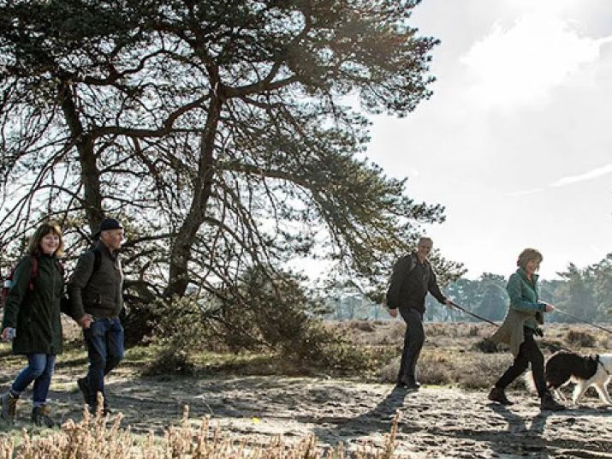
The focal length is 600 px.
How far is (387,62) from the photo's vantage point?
14201mm

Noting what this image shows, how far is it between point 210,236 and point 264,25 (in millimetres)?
4950

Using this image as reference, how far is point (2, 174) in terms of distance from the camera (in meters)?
14.3

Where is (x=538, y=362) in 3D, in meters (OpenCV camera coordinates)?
(3.05, 1.73, 7.78)

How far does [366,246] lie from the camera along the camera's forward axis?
13.0 meters

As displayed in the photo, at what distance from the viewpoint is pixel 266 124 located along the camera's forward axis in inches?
556

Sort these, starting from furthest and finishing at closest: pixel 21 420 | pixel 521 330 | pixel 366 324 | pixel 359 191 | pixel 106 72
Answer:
pixel 366 324, pixel 106 72, pixel 359 191, pixel 521 330, pixel 21 420

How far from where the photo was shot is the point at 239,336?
539 inches

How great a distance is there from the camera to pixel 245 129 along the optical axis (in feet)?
45.9

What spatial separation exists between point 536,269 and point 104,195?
10.6 meters

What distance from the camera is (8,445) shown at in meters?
2.55

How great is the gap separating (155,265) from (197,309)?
1804 mm

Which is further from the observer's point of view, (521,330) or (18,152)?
(18,152)

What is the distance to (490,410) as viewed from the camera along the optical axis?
7.61 metres

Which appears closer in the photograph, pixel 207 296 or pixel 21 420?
pixel 21 420

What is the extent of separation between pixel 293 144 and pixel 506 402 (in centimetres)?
720

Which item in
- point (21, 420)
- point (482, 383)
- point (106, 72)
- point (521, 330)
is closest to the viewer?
point (21, 420)

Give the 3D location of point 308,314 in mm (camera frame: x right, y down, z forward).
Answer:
(74, 1815, 13005)

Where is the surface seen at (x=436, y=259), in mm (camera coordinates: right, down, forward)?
(2879, 642, 13195)

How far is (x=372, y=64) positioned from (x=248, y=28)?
301 cm

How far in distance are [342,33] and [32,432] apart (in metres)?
11.0

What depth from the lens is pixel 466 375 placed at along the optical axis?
10.7 m

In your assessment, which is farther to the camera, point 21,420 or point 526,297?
point 526,297
